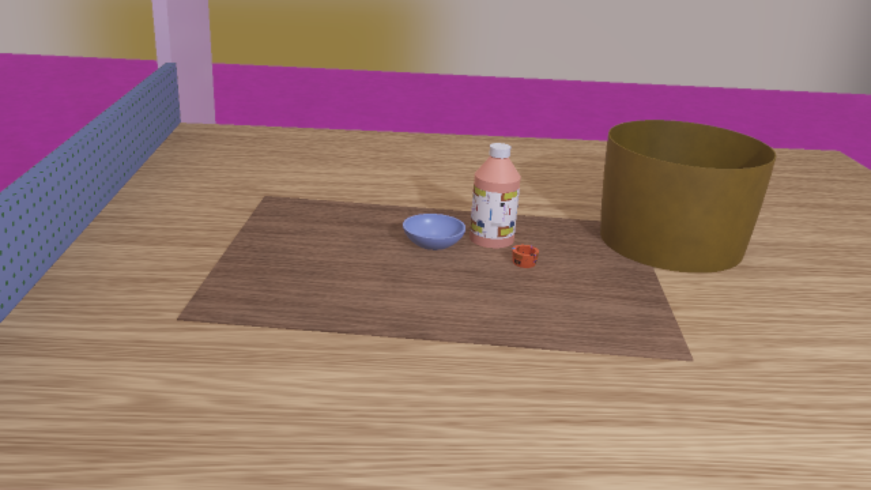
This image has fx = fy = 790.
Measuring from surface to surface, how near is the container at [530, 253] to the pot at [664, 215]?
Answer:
approximately 13.1cm
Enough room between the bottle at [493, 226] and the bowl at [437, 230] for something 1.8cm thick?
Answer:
no
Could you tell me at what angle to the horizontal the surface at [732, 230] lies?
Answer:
approximately 85°
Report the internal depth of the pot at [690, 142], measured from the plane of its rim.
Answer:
approximately 15.6cm
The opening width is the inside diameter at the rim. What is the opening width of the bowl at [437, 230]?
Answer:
approximately 8.6cm
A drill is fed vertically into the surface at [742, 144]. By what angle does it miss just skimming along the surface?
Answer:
approximately 1°
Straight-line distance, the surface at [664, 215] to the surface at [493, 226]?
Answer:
approximately 24.1cm
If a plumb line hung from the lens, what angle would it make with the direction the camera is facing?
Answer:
approximately 65°
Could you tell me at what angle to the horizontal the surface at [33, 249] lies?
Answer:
approximately 90°
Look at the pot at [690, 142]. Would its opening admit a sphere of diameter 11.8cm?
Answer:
yes
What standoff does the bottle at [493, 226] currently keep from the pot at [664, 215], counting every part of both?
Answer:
approximately 13.1cm
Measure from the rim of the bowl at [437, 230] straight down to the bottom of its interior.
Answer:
approximately 2.5cm
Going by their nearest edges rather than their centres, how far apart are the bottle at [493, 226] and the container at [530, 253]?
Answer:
approximately 3.7cm
